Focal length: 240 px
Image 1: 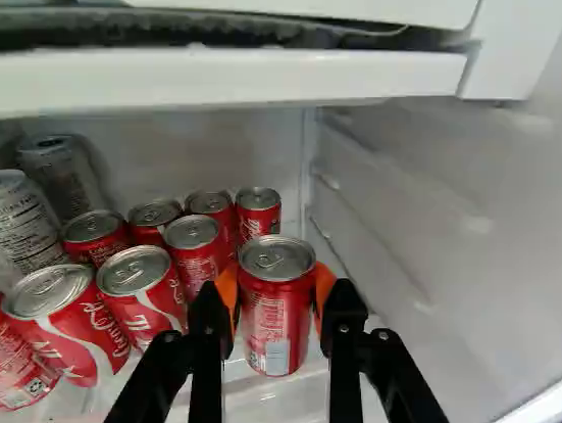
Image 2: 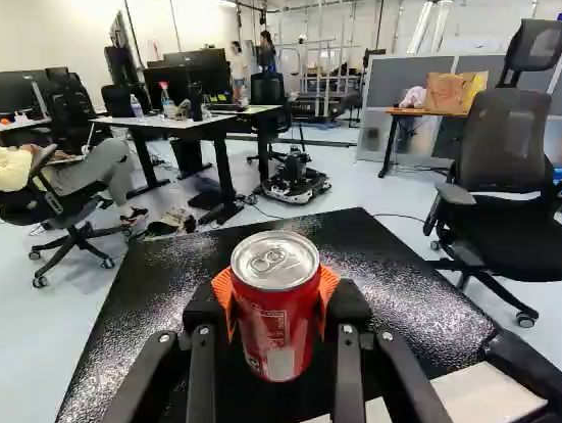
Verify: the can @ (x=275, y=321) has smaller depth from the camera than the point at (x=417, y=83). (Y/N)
Y

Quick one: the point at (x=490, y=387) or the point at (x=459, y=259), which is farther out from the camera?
the point at (x=459, y=259)

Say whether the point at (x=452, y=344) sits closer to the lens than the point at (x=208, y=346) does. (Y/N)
N

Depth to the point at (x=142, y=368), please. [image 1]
roughly 100 mm

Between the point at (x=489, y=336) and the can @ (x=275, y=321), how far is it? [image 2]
roughly 270 mm

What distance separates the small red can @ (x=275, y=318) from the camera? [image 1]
roughly 171 mm

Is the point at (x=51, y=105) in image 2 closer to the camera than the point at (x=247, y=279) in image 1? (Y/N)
N

